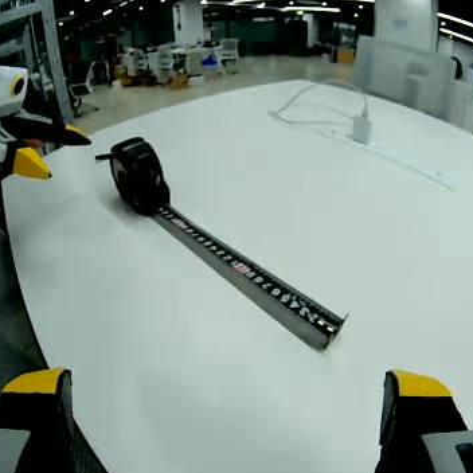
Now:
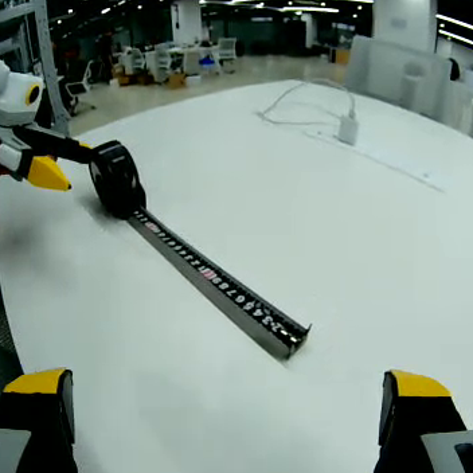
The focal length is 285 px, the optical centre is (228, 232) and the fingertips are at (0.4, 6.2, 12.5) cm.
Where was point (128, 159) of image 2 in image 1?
[152, 155]
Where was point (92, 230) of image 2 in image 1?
[114, 227]
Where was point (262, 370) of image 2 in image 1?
[291, 363]
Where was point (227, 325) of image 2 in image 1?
[262, 318]
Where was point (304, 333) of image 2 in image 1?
[339, 323]
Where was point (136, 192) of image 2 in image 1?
[160, 189]
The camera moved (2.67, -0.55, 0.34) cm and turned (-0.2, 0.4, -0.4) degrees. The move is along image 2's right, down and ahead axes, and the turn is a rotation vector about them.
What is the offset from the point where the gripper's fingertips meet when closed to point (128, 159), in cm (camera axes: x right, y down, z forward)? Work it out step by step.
In image 1: (152, 155)
Lens distortion: too large to triangulate
Depth by eye ≈ 31.1 cm
Right of the camera ≈ -11.7 cm
Down from the camera ≈ -8.5 cm
From the fingertips = (right, down, depth) − fingertips = (-11.7, -8.5, 31.1) − (0.4, 6.2, 12.5) = (-12.1, -14.7, 18.6) cm
Would closing now pinch that exact spot? no
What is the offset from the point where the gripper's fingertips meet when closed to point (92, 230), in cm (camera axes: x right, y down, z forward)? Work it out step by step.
In image 1: (114, 227)
Lens distortion: too large to triangulate
Depth by eye ≈ 30.9 cm
Right of the camera ≈ -16.1 cm
Down from the camera ≈ -0.2 cm
From the fingertips = (right, down, depth) − fingertips = (-16.1, -0.2, 30.9) − (0.4, 6.2, 12.5) = (-16.5, -6.4, 18.4) cm
Would closing now pinch that exact spot? no
